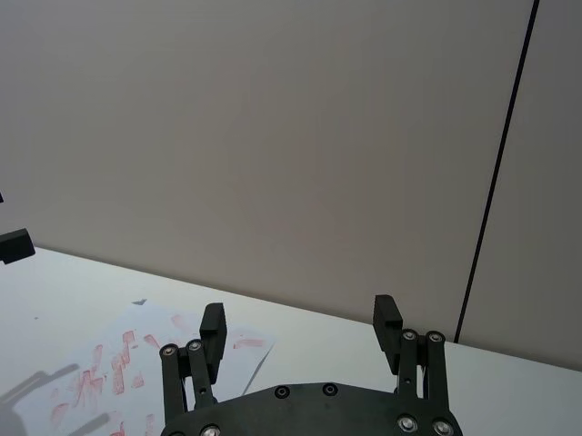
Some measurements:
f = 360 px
[INFO] dist point (562, 286) to point (281, 20) (centimetres): 39.3
[INFO] dist point (454, 360) to point (31, 106) (centimetres): 64.9
[INFO] dist point (539, 384) to point (443, 304) (centimetres): 12.0
[INFO] depth reading for point (443, 304) (centimetres): 42.3
[INFO] further back: point (281, 20) or point (454, 360): point (454, 360)
